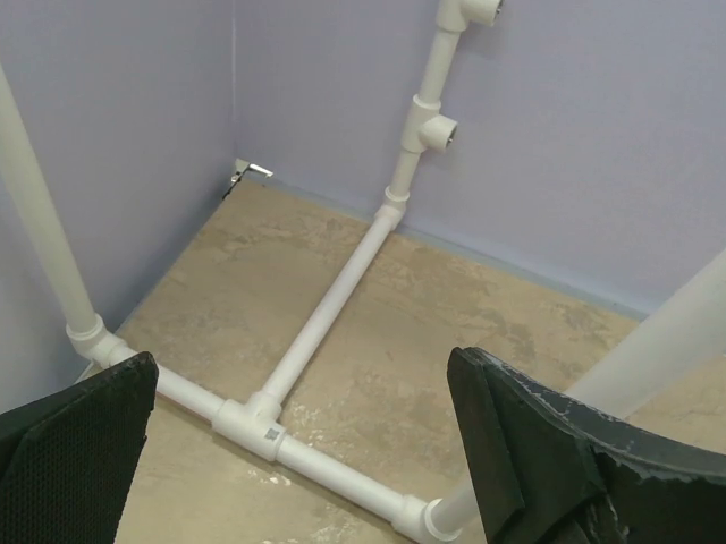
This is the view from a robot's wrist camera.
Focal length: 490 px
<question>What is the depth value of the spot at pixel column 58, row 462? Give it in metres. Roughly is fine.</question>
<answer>About 0.08 metres from the camera.</answer>
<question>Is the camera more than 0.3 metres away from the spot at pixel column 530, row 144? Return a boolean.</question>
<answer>True</answer>
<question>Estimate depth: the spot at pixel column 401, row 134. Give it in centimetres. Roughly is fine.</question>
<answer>I'd say 62 centimetres.</answer>
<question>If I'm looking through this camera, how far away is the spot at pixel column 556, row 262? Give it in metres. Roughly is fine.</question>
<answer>I'd estimate 0.68 metres.</answer>
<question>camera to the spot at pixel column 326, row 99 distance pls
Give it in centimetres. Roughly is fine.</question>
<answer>It's about 62 centimetres away.</answer>
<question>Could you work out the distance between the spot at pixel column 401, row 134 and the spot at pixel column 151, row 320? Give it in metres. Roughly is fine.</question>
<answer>They're about 0.37 metres apart.</answer>
